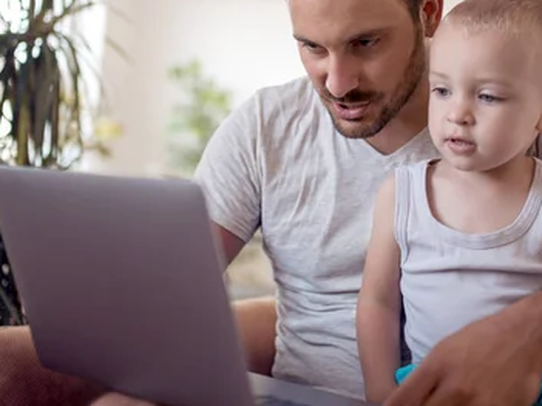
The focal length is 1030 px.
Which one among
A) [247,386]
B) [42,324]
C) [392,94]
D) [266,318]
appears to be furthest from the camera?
[266,318]

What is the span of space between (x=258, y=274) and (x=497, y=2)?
19.4ft

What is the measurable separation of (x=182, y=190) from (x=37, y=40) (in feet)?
6.31

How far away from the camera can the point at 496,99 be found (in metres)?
1.31

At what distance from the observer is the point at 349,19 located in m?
1.52

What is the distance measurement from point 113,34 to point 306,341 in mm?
5709

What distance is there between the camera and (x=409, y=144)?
1616 millimetres

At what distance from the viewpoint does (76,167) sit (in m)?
5.09

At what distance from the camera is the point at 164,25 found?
7.57 m

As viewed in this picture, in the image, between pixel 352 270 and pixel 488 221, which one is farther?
pixel 352 270

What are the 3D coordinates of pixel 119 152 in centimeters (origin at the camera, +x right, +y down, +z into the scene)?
(-107, -36, 739)

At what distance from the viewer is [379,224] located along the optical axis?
1446mm

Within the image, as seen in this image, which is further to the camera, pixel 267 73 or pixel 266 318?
pixel 267 73

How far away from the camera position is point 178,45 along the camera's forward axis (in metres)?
7.57

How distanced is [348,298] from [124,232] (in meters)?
0.68

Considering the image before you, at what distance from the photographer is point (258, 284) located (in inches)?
264

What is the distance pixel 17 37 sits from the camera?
262 centimetres

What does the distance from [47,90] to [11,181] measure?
5.20 feet

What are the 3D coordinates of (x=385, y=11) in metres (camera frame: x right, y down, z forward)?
(0.17, -0.29, 1.55)

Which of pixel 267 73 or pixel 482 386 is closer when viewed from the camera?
pixel 482 386

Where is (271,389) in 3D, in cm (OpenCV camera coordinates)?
(0, 21, 115)

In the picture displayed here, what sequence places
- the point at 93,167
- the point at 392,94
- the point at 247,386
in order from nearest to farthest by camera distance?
1. the point at 247,386
2. the point at 392,94
3. the point at 93,167

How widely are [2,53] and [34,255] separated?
157cm
